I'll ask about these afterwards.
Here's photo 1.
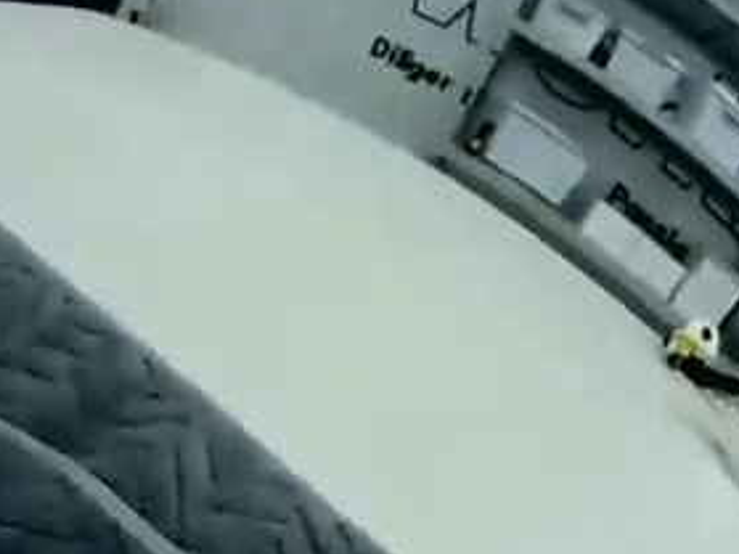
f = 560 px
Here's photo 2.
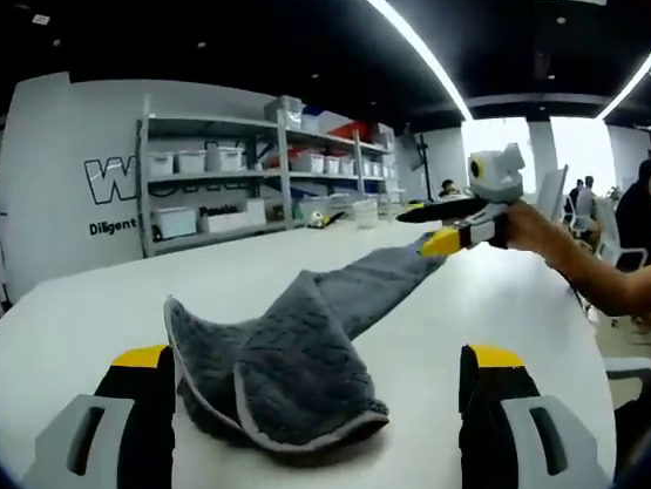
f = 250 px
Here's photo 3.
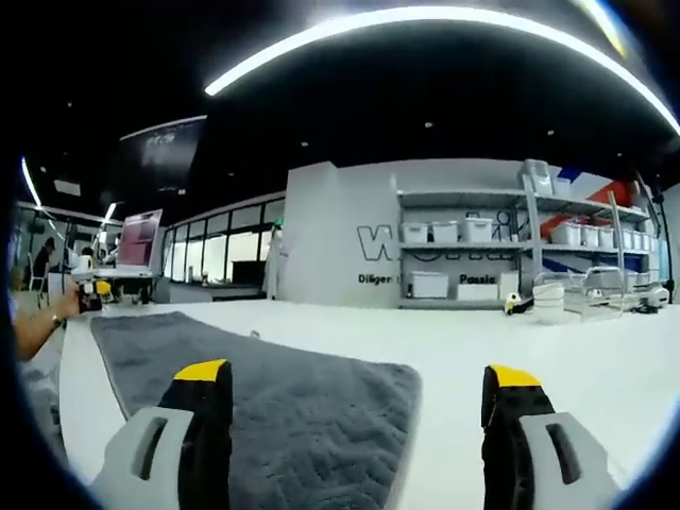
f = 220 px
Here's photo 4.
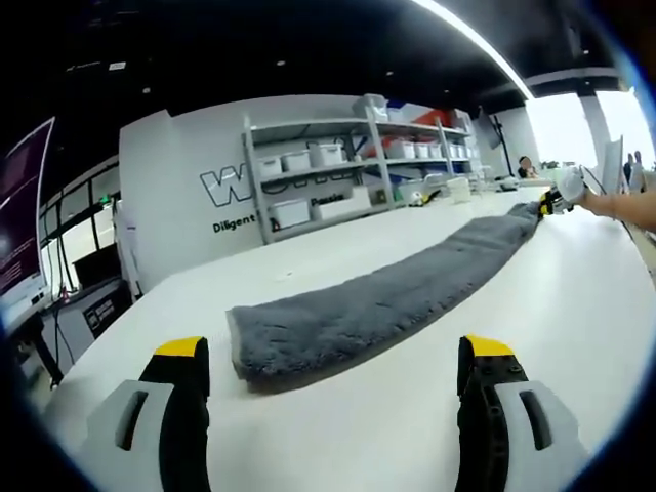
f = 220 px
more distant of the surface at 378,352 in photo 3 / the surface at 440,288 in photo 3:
surface at 440,288 in photo 3
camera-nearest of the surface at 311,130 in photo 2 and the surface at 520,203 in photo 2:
surface at 520,203 in photo 2
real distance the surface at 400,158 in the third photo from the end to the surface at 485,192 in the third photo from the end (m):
5.76
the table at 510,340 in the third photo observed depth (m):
0.42
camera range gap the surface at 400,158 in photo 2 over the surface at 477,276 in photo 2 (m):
5.09
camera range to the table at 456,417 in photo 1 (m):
0.29
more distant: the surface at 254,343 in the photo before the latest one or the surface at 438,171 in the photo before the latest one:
surface at 438,171 in the photo before the latest one
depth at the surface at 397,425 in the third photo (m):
0.16
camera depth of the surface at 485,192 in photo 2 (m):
0.28
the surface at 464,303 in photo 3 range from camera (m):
2.07
